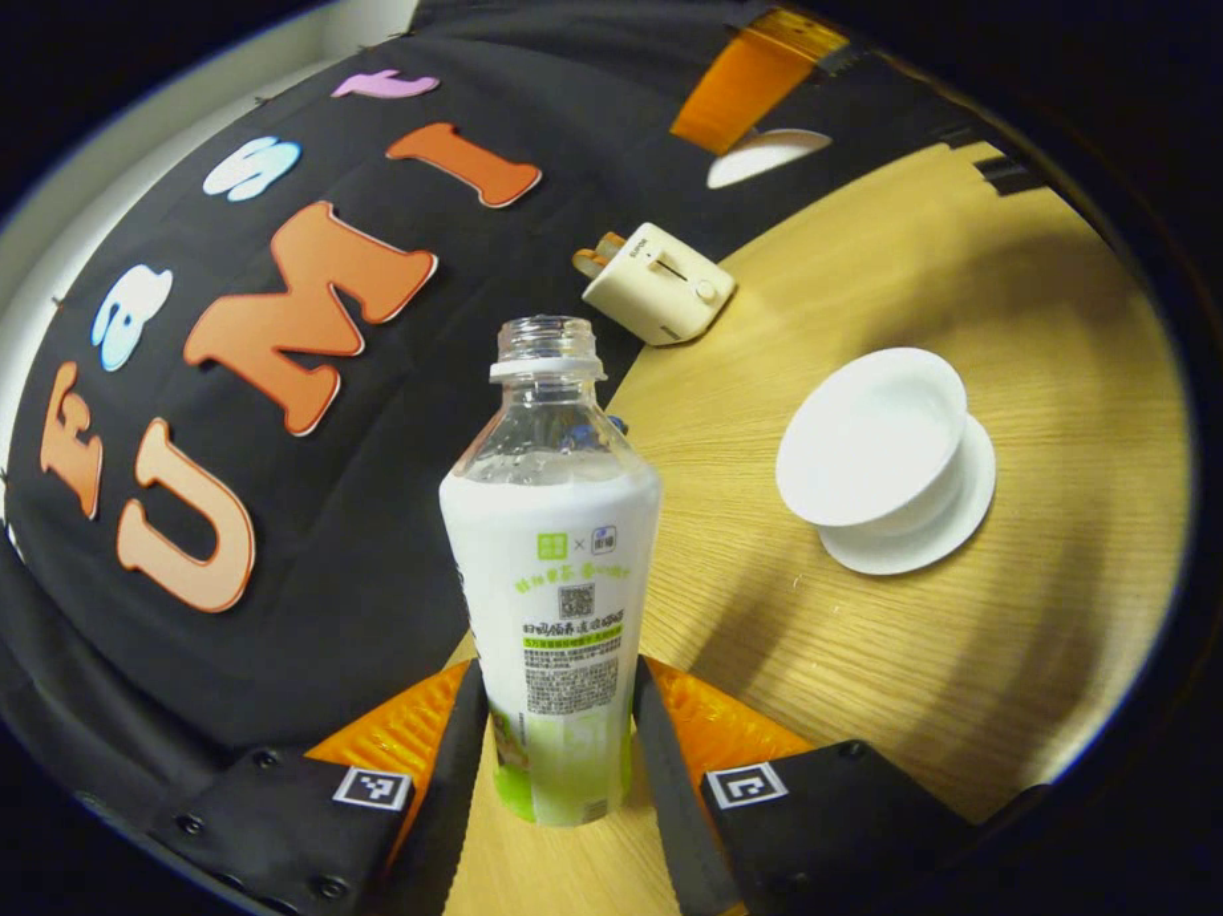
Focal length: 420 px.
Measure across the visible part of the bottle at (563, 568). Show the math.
Actual size ≈ 4.8 cm
Endpoints: (462, 588), (651, 551)
Size in the image = √((651 - 462)² + (588 - 551)²) = 193 px
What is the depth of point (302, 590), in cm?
54.0
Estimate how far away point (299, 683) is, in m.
0.55
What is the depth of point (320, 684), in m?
0.56
